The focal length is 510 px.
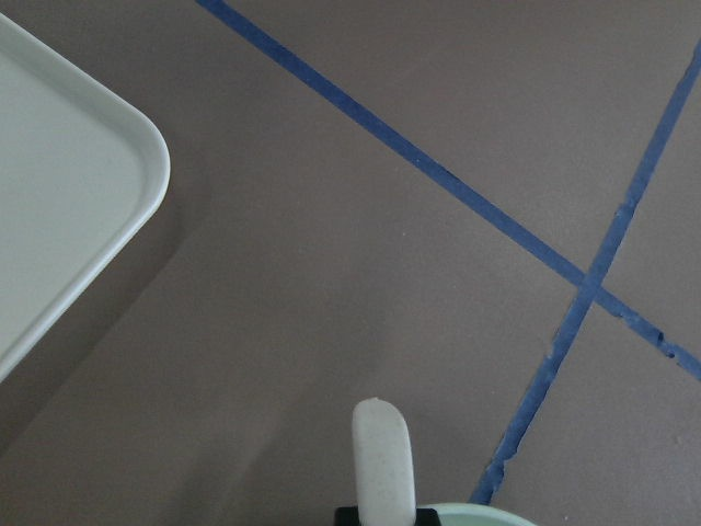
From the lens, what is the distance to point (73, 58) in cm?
23.8

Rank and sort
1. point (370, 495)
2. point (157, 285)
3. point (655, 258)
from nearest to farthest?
point (370, 495) → point (157, 285) → point (655, 258)

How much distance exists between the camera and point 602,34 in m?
0.321

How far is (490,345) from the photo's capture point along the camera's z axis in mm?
250

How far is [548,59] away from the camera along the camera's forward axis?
305 millimetres

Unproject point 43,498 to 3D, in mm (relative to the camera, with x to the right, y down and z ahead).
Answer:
(-117, 88, 192)

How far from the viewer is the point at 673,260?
11.36 inches

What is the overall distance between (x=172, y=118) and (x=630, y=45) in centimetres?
28.5

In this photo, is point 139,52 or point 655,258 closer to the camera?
point 139,52

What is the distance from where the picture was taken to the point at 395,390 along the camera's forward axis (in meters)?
0.234

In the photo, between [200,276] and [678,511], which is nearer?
[200,276]

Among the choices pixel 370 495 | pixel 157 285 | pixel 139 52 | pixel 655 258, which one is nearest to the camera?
pixel 370 495

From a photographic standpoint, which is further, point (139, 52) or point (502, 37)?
point (502, 37)

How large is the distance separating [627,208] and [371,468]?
0.226 m

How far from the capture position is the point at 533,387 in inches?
9.86

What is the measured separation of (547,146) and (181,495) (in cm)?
25.4

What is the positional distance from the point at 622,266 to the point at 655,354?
0.162 ft

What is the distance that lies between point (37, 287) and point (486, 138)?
229mm

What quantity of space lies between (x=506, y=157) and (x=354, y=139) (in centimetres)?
8.6

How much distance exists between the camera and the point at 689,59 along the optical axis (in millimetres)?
334

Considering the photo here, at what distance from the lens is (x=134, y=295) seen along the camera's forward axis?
0.715ft

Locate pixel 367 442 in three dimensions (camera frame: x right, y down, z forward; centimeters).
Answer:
(0.5, 5.3, 15.5)

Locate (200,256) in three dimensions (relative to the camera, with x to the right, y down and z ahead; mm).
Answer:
(-67, -4, 229)
